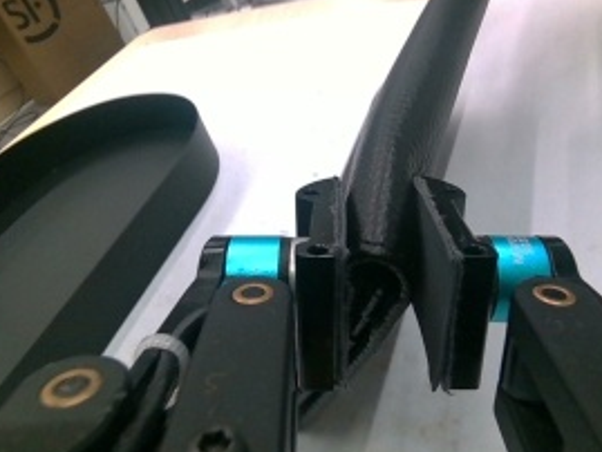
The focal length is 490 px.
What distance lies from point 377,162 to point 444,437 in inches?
3.32

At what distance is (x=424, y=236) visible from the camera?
93 millimetres

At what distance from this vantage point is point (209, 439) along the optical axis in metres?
0.05

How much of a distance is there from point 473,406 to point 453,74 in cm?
10.8

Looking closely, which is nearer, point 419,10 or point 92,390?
point 92,390

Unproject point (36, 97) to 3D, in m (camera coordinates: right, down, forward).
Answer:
(-1.268, -0.622, 2.406)

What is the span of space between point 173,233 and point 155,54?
1.014 feet

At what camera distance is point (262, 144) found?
0.29 meters

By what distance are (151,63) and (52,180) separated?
18.3 cm

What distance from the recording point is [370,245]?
0.10m

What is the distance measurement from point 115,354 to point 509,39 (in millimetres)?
284

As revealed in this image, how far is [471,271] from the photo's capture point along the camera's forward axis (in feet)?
0.25

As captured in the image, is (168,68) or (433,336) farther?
(168,68)

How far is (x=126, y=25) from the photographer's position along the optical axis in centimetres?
197.5

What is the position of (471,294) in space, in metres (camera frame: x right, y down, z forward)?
(0.028, 0.011, 0.077)

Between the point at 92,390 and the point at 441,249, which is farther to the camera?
the point at 441,249

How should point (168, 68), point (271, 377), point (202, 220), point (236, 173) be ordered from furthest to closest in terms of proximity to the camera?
point (168, 68), point (236, 173), point (202, 220), point (271, 377)

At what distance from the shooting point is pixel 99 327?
0.20m

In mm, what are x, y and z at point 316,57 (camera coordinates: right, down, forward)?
(12, -127, 363)

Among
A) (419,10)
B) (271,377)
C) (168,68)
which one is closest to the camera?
(271,377)

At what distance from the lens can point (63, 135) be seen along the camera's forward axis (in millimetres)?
339

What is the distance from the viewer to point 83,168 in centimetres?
34.1

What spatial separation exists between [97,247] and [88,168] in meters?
0.10
